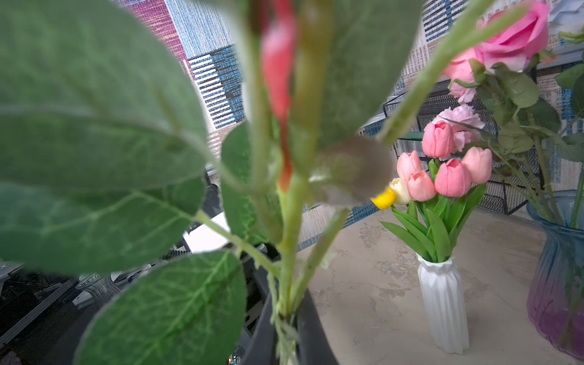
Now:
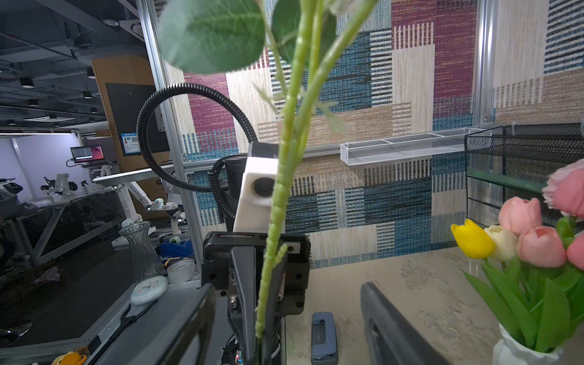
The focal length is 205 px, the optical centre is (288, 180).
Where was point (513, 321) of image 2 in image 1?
[421, 247]
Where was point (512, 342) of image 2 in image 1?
[423, 262]
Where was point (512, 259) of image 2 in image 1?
[410, 201]
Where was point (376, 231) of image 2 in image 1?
[334, 206]
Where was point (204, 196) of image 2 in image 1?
hidden
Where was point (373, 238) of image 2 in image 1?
[333, 213]
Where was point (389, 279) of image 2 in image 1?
[351, 244]
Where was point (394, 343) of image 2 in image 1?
on the gripper
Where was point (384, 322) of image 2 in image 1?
on the gripper
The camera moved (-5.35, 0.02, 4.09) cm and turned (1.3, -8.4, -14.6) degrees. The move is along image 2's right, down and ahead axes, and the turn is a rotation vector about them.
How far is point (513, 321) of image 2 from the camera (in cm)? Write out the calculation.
Match in image 1: (421, 247)
Lens distortion: small, but non-square pixels can throw off triangulation
Depth by eye ≈ 25.7 cm
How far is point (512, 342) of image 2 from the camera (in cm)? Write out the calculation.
Match in image 1: (423, 262)
Lens distortion: small, but non-square pixels can throw off triangulation
Depth by eye ≈ 25.7 cm
